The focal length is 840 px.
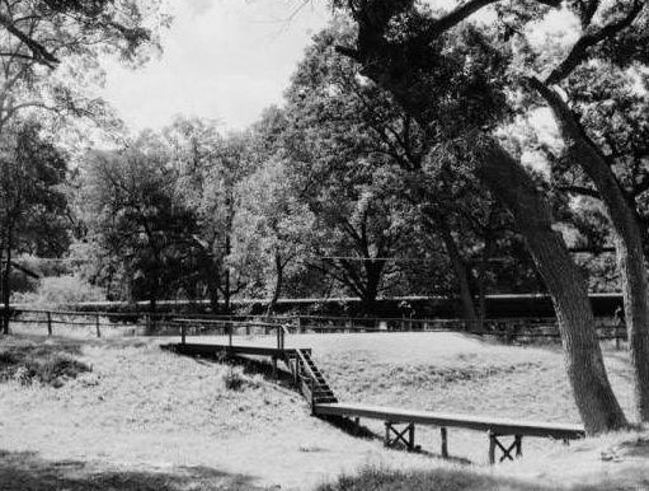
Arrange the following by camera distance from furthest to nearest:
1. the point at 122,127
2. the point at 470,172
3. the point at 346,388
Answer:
the point at 122,127
the point at 346,388
the point at 470,172

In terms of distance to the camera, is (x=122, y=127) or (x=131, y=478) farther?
(x=122, y=127)

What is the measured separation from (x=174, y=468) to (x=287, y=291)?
32.7 m

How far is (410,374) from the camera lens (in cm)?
3003

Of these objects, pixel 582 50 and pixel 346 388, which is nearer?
pixel 582 50

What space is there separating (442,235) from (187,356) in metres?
15.8

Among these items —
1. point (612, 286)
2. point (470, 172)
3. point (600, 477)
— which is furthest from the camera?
point (612, 286)

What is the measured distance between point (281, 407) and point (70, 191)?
30913 millimetres

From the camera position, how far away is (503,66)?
53.1 ft

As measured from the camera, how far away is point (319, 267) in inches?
1931

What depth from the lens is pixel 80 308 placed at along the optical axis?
50493 mm

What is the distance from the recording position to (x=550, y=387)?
29963 mm

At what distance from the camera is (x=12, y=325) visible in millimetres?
43272

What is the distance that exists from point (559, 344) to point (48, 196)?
3119cm

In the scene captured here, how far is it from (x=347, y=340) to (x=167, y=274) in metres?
18.2

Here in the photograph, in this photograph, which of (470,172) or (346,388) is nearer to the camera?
(470,172)

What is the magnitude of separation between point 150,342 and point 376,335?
8969mm

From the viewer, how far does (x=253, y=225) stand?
4251 cm

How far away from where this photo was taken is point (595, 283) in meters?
65.8

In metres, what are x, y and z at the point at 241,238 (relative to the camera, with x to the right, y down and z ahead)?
(-4.30, -0.37, 44.19)

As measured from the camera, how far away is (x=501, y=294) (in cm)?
5913

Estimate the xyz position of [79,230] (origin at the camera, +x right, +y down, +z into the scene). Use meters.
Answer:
(-18.73, -1.13, 65.30)

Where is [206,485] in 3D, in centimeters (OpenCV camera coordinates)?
(-235, 479, 1709)
